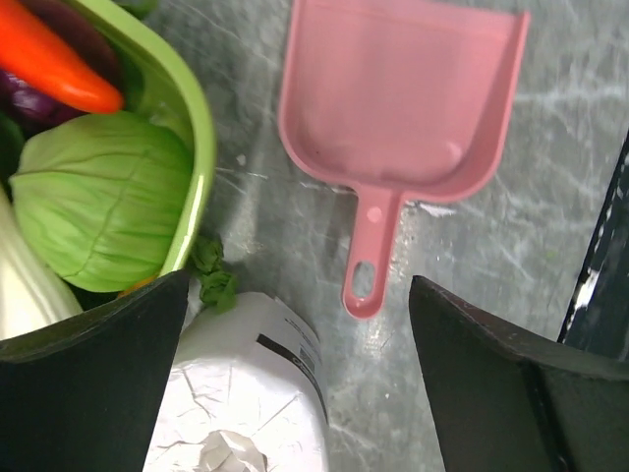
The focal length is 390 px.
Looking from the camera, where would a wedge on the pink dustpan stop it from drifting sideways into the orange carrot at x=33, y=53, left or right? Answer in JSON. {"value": "left"}
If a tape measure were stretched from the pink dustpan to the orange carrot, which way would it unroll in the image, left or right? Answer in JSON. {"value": "left"}
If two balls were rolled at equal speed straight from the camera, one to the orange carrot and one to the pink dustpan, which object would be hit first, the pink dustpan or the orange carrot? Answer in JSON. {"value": "the orange carrot"}
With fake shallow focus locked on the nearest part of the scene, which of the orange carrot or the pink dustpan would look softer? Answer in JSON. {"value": "the pink dustpan"}
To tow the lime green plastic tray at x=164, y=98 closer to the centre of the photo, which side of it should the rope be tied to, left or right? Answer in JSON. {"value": "right"}
